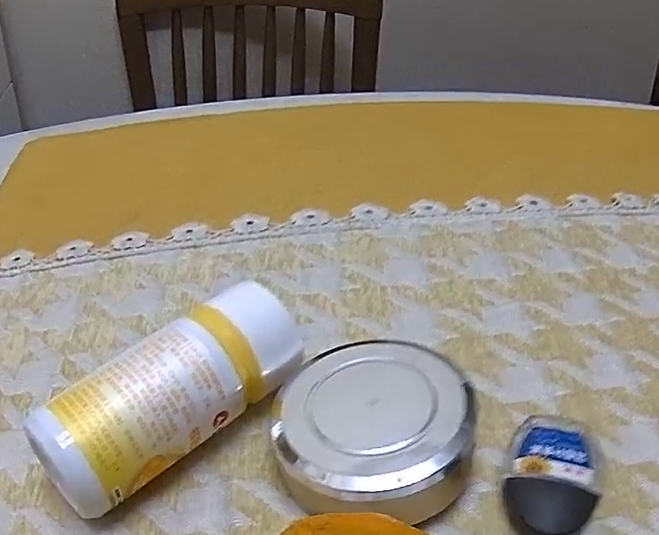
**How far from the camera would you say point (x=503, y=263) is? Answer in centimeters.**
About 36.0 cm.

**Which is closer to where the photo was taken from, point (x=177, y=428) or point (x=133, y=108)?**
Point (x=177, y=428).

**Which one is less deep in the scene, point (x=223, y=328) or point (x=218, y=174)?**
Point (x=223, y=328).

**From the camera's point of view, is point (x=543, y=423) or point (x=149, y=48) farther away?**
Point (x=149, y=48).

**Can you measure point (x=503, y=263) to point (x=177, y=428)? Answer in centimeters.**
About 20.7 cm.

